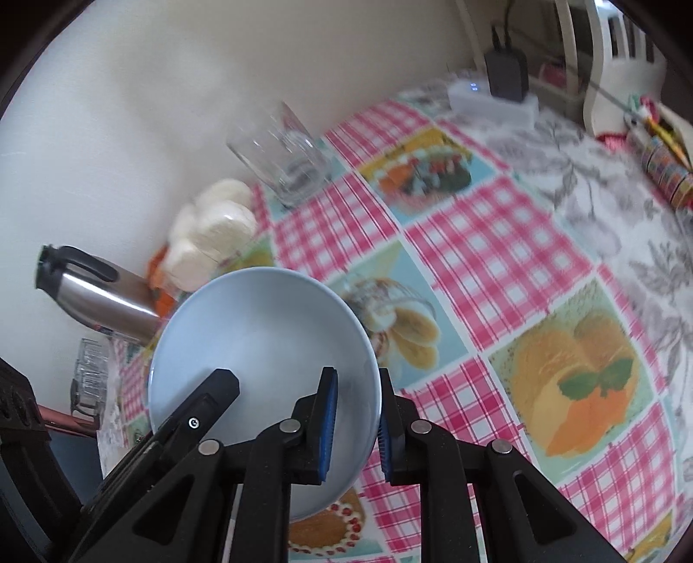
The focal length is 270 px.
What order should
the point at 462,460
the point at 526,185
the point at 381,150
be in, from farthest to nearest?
the point at 381,150 > the point at 526,185 > the point at 462,460

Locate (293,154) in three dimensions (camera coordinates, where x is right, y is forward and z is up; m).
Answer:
(-0.062, 0.248, 0.162)

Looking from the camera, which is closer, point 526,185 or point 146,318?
point 526,185

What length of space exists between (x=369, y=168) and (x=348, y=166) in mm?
32

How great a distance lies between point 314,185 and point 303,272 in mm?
115

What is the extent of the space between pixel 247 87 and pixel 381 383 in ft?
1.432

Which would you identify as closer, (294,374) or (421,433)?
(421,433)

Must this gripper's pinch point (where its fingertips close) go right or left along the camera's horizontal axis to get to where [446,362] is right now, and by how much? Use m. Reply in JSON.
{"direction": "right", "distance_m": 0.067}

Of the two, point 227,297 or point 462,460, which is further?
point 227,297

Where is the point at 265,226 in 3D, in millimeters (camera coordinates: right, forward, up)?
(-113, 327, 104)

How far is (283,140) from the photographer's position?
9.02 inches

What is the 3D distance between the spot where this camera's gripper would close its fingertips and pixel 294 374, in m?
0.031

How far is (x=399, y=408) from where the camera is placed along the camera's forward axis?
87mm

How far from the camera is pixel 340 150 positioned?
31.9 cm

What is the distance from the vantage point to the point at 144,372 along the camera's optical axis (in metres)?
0.368

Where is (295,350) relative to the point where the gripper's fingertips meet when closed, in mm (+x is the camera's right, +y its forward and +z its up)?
(-30, 5, 13)

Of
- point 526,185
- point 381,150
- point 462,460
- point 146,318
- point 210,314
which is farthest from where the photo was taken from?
point 146,318

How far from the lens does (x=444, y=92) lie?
28.1cm

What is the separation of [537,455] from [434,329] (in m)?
0.125

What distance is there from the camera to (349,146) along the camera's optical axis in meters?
0.314

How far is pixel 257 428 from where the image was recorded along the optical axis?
0.131m

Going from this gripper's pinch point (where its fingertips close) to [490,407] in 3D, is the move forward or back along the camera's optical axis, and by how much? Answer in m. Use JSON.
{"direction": "forward", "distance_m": 0.026}

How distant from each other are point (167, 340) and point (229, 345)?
0.036 m

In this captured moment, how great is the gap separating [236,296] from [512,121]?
34.1cm

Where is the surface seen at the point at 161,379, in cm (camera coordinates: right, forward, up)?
(-9.9, 10.9, -3.9)

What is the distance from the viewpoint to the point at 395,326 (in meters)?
0.206

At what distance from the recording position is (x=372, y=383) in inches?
3.69
